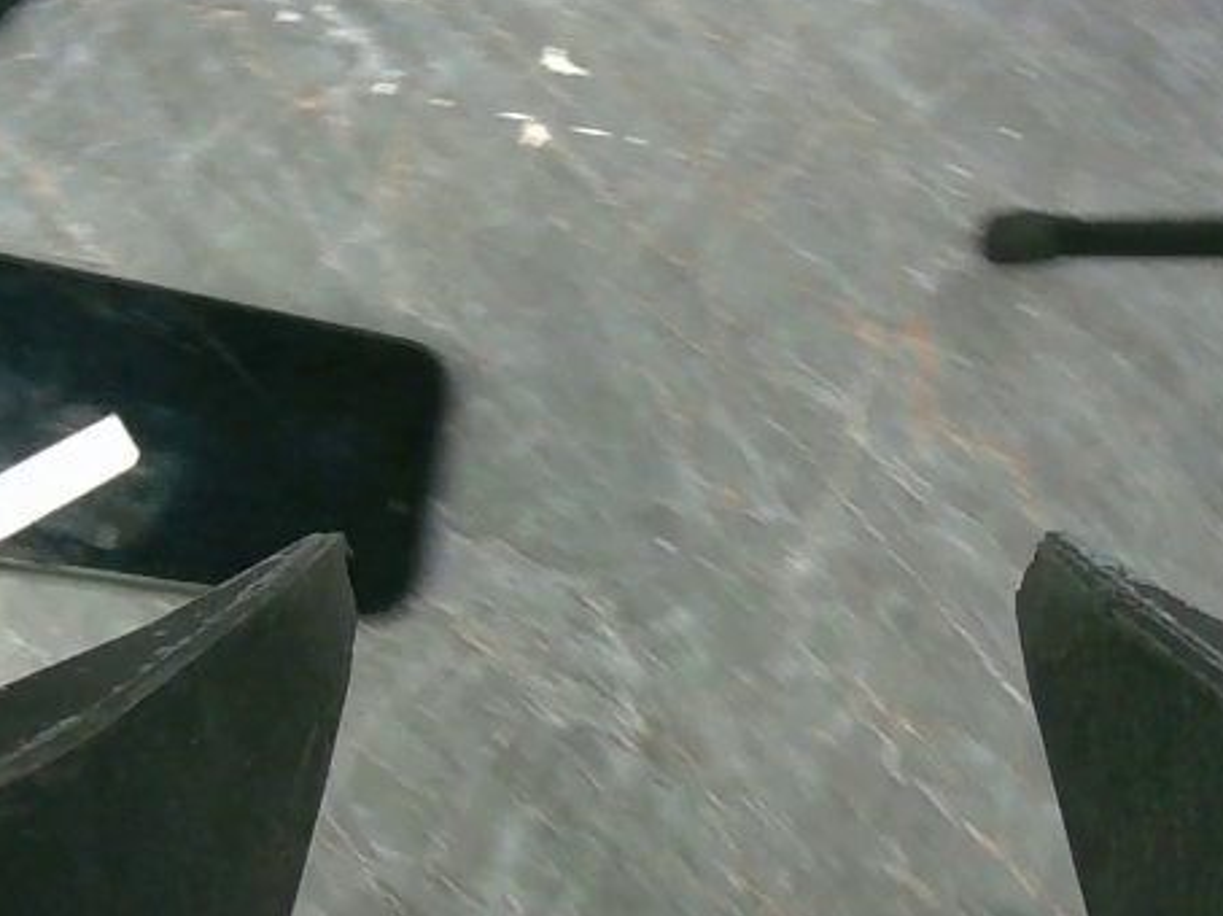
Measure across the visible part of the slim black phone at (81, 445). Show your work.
True size ≈ 6.9 cm
Opposite edges: (59, 569), (111, 278)
Size in the image = √((111 − 59)² + (569 − 278)²) = 296 px
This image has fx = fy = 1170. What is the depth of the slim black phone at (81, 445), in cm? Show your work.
Depth = focal length × true size ÷ size in the image = 1170 × 6.9 ÷ 296 = 27.3 cm
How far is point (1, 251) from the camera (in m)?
0.28
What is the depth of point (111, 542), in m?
0.26
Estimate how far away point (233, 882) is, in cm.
10.9
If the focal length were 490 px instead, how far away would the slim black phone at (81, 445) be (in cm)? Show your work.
Depth = focal length × true size ÷ size in the image = 490 × 6.9 ÷ 296 = 11.4 cm
